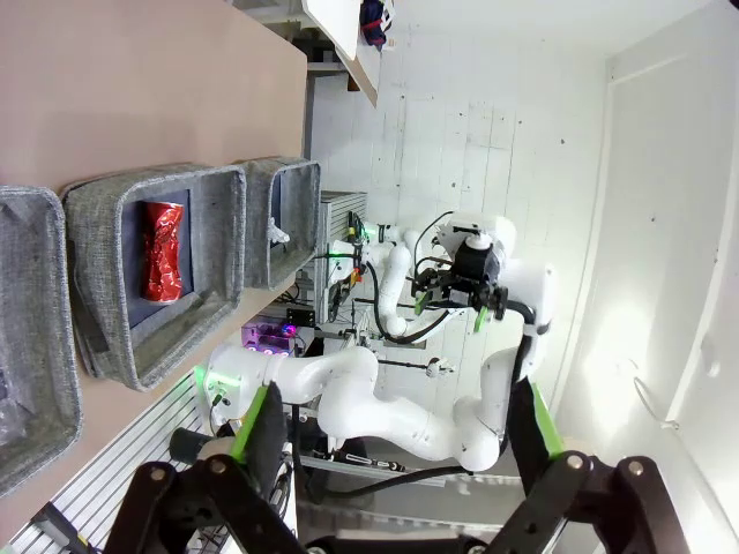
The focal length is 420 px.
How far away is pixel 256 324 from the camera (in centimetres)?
279.1

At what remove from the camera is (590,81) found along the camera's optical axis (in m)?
2.906

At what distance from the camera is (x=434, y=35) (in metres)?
3.094

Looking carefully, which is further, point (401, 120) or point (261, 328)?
point (401, 120)

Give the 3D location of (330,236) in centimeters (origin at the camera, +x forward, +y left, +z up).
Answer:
(202.7, 21.9, 23.1)

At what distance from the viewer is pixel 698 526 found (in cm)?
126.6

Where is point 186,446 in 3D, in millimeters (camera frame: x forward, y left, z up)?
(803, 413, -355)

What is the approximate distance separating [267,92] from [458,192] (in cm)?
283.0

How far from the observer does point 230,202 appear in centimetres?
59.1

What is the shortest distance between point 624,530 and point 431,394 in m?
4.078

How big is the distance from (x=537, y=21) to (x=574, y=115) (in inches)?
36.50

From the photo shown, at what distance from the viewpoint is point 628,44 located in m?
2.258

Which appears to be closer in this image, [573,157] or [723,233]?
[723,233]

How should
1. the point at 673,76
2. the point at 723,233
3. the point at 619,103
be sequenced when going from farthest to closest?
the point at 619,103 > the point at 673,76 > the point at 723,233

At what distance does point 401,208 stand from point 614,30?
226.0 cm

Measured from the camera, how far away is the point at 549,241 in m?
3.366

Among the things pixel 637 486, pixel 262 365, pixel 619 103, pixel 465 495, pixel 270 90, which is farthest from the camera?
pixel 465 495

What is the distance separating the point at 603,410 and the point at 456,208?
2.028 m

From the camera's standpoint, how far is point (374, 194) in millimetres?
3569

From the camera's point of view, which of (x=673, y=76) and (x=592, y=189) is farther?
(x=592, y=189)

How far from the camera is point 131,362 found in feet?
1.192

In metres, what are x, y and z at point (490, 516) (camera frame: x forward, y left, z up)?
(3.162, -0.995, -2.027)

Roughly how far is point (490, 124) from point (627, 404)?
240.5 centimetres
